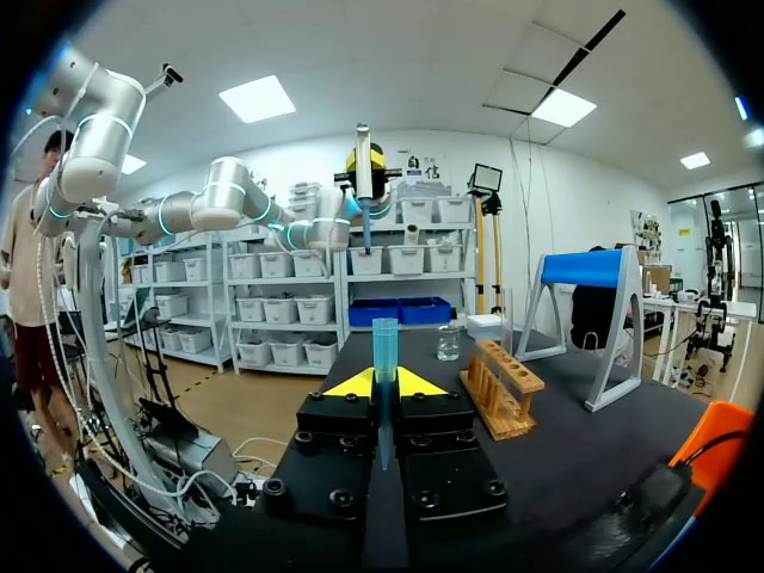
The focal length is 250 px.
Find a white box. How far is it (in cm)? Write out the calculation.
Location: (407, 257)
Opposite edges: (390, 259), (423, 259)
Size in pixels = 423 - 390 = 33 px
Physical size ≈ 25.9 cm
Distance from the camera = focal length · physical size / size in pixels = 250 · 25.9 / 33 = 196.2 cm
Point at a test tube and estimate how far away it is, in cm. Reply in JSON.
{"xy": [383, 327], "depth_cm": 14.2}
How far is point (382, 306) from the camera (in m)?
2.448
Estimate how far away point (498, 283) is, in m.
2.159
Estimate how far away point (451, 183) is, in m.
2.582
